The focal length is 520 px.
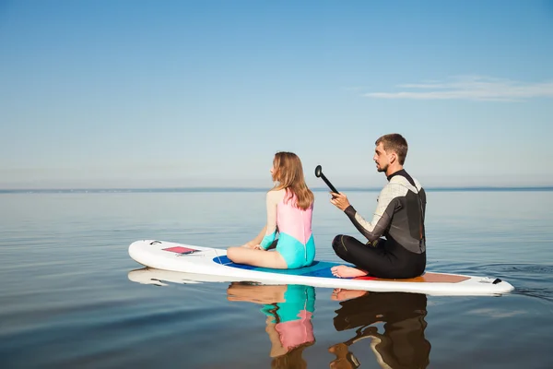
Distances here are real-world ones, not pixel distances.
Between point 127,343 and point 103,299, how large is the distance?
74.9 inches

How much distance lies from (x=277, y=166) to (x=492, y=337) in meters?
3.04

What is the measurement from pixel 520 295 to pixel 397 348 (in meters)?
2.74

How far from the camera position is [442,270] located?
812cm

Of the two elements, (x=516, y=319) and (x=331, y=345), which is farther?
(x=516, y=319)

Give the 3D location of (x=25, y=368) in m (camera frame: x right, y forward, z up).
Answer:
(-1.73, 3.56, -1.27)

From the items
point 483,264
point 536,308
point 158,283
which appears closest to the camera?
point 536,308

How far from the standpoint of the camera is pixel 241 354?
3.75 m

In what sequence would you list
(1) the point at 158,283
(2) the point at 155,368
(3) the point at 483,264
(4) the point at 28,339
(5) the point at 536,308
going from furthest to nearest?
(3) the point at 483,264 > (1) the point at 158,283 > (5) the point at 536,308 > (4) the point at 28,339 > (2) the point at 155,368

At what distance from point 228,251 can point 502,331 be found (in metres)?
3.63

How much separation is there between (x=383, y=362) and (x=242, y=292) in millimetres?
2680

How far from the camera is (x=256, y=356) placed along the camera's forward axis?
3691 mm

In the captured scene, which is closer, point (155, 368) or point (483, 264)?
point (155, 368)

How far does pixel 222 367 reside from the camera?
353 centimetres

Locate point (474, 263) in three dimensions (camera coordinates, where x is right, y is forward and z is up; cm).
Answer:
(336, 879, -134)

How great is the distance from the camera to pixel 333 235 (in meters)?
13.6

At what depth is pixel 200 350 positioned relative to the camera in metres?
3.90

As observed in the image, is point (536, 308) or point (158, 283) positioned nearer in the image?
point (536, 308)

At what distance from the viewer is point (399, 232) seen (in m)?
5.70

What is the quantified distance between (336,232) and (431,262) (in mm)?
5403

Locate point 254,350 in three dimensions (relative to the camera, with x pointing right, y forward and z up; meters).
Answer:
(-0.16, 3.84, -1.23)

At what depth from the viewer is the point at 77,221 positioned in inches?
707

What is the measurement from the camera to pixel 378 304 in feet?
17.2
